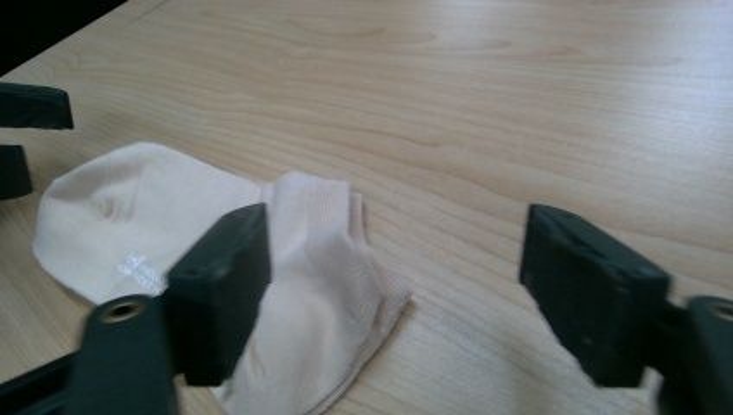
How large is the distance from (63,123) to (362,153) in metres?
0.18

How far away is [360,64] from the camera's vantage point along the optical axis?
0.811 feet

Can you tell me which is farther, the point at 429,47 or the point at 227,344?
the point at 429,47

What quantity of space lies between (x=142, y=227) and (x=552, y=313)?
186mm

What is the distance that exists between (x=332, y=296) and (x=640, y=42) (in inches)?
8.24

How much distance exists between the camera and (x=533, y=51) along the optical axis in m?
0.21

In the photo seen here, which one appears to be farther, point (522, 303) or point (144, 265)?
point (144, 265)

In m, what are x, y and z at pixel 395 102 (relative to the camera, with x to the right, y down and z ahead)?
(0.017, -0.060, 0.214)

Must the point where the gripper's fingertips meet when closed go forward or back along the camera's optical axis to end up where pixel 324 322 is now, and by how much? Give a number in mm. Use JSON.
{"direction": "forward", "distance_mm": 26}

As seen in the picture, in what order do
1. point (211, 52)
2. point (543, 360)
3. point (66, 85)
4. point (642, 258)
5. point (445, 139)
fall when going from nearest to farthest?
point (642, 258)
point (543, 360)
point (445, 139)
point (211, 52)
point (66, 85)

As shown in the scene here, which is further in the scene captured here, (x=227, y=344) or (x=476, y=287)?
(x=476, y=287)

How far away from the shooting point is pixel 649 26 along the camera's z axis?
205mm

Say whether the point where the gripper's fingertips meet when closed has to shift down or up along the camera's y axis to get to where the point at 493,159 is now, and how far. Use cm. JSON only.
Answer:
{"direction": "up", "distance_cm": 3.0}

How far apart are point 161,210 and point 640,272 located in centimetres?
19.7

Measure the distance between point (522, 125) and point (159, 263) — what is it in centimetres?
18.3

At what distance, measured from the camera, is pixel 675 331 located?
62 millimetres

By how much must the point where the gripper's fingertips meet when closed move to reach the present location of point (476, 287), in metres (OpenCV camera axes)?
(0.032, 0.021, 0.024)

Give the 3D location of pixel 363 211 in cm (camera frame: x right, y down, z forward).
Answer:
(0.0, 0.2, 17.0)

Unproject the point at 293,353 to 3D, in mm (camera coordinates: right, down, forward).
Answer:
(-26, 52, 135)

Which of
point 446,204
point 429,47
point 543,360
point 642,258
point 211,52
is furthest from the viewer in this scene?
point 211,52

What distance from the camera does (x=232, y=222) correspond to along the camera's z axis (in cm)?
8.8

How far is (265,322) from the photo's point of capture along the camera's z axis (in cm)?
14.1

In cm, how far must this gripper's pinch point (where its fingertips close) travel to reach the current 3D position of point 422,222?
5.0

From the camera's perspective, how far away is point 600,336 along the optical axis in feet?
0.23

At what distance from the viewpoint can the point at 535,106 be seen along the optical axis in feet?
0.61

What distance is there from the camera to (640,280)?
2.48 inches

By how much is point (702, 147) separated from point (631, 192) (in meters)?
0.04
